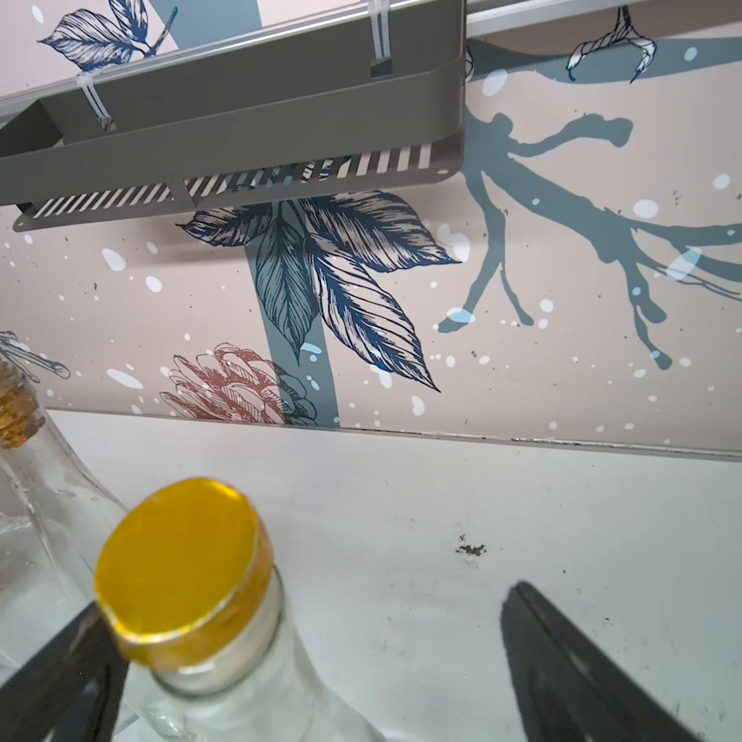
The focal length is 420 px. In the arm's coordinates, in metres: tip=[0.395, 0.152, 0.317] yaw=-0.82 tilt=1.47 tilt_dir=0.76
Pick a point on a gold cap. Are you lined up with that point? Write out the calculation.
Gold cap: at (182, 565)
Spot straight below the gripper: below the picture
Offset right in the picture ≈ -0.019 m
Offset up in the picture ≈ -0.011 m (measured parallel to the ground, though from here the point appears above the landing spot)
Picture right, in the arm's axes = (cos(yaw), sin(yaw)) = (cos(-0.82), sin(-0.82)) = (0.682, -0.731)
Picture up, in the arm's axes = (-sin(yaw), cos(yaw)) = (0.731, 0.682)
Move = offset right · picture right + offset up · picture up = -0.019 · (0.682, -0.731) + (-0.011) · (0.731, 0.682) = (-0.021, 0.006) m
New position = tip + move = (0.395, 0.152) + (-0.021, 0.006) = (0.374, 0.158) m
Length of the move = √((-0.021)² + 0.006²) = 0.022 m
Lined up (within 0.02 m)? 0.022 ≥ 0.02, so no
